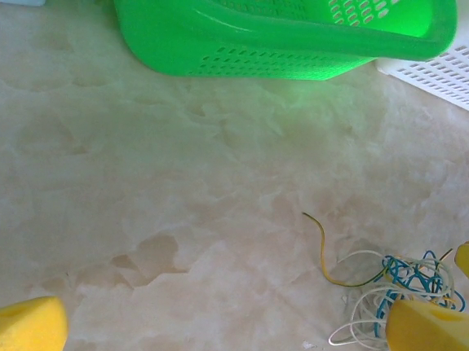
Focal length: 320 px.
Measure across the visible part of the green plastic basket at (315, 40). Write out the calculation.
Physical size ≈ 22.3 cm
Opposite edges: (125, 39), (452, 39)
Apparent size = 452 - 125 = 327 px
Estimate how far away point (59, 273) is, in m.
0.168
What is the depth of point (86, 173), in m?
0.186
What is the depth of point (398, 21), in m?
0.256
